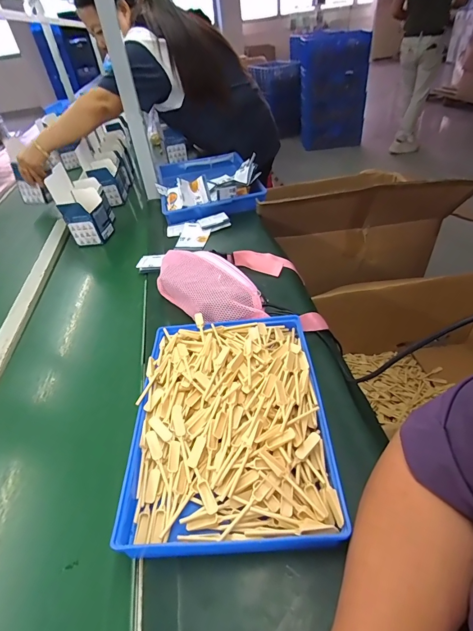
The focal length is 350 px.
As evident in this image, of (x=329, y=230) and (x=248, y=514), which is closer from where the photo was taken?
(x=248, y=514)

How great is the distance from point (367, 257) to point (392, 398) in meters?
0.446

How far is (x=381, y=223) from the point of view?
3.463 feet

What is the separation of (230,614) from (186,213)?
827 mm

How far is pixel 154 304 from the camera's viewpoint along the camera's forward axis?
689mm

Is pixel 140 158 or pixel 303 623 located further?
pixel 140 158

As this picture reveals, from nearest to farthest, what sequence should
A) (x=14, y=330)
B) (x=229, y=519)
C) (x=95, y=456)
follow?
(x=229, y=519) < (x=95, y=456) < (x=14, y=330)

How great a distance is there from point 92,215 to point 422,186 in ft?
2.800

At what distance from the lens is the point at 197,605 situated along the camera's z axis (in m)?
0.332

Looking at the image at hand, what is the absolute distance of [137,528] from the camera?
14.63 inches

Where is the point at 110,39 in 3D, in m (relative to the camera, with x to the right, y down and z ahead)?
(-0.305, -0.665, 0.843)

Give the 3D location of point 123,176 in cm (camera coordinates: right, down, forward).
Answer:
(-39.5, -48.6, 122.0)

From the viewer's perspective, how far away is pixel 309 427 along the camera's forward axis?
42.1cm

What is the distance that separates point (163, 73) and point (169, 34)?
112 millimetres

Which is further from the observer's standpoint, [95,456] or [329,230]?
[329,230]

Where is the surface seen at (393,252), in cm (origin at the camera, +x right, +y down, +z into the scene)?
(49.4, -19.8, 109.4)

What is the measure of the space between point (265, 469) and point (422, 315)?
84.0 cm

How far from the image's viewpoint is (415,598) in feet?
0.872

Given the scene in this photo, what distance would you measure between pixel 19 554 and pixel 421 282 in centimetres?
97.2

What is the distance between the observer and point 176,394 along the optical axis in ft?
1.555

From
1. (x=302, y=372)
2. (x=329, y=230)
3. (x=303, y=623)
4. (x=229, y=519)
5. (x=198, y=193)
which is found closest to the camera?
(x=303, y=623)

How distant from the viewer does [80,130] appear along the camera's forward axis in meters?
1.053

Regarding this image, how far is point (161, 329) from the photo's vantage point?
1.877 ft
